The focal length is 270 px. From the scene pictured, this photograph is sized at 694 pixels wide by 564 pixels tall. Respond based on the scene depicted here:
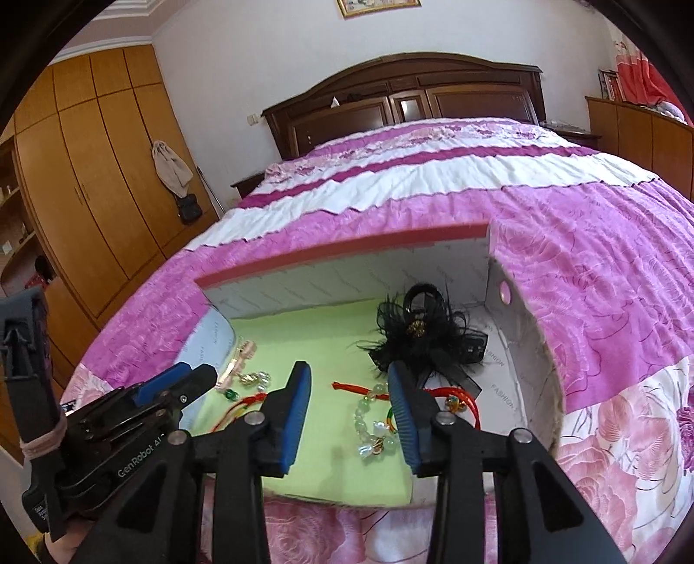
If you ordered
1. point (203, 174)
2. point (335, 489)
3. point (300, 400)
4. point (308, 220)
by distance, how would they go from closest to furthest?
point (300, 400) → point (335, 489) → point (308, 220) → point (203, 174)

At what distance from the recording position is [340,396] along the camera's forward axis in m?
0.19

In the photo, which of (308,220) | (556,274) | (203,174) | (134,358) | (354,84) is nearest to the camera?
(556,274)

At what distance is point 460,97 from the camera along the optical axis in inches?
47.79

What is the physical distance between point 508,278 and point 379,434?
136mm

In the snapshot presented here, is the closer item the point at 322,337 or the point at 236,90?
the point at 322,337

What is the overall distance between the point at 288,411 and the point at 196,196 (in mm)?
2511

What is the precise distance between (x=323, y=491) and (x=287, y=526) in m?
0.04

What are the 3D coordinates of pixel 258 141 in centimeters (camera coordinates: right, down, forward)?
(-71.1, -127.6, 176.1)

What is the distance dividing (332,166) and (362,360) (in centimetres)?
103.0

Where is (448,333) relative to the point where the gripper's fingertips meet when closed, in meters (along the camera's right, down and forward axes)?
(0.062, -0.017, 0.029)

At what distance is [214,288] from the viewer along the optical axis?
24.2 cm

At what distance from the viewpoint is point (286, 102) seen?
1.49m

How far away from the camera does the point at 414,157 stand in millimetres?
724

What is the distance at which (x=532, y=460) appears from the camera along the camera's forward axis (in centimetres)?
5.2

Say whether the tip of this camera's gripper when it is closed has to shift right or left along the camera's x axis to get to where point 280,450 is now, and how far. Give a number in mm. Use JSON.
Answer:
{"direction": "left", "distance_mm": 21}

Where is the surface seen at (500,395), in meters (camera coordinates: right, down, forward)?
(0.101, 0.062, 0.148)

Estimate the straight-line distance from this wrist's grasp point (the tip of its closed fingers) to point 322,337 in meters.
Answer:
0.11

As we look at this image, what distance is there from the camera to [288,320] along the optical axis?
0.839ft

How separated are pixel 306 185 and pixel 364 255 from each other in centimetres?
76.7

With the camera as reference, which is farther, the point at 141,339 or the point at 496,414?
the point at 141,339

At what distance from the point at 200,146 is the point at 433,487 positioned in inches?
103.95

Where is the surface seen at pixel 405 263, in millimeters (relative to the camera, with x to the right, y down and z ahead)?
(43, -28, 194)

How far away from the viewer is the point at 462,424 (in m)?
0.07

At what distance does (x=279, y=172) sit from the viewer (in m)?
1.25

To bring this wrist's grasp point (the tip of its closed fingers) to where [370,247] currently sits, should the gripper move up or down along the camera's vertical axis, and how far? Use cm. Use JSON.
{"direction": "up", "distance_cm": 7.5}
